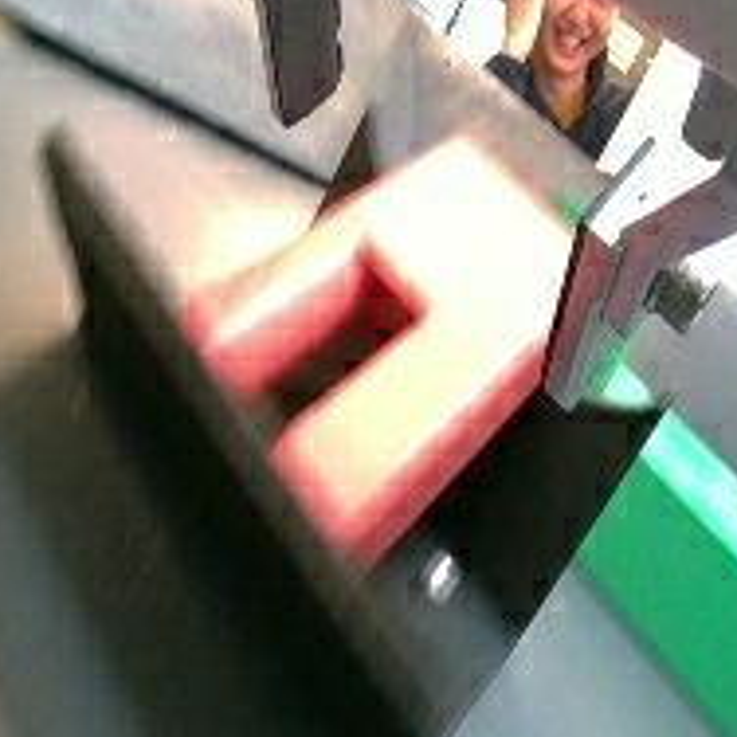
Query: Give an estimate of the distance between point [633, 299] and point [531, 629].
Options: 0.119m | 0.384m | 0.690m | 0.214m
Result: 0.119m
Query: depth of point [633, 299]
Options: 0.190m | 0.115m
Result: 0.115m
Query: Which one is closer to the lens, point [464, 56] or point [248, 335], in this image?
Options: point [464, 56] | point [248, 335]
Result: point [248, 335]
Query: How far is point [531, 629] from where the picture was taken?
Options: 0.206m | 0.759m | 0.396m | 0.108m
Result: 0.206m
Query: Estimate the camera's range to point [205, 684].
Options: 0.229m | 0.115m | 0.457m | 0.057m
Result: 0.115m
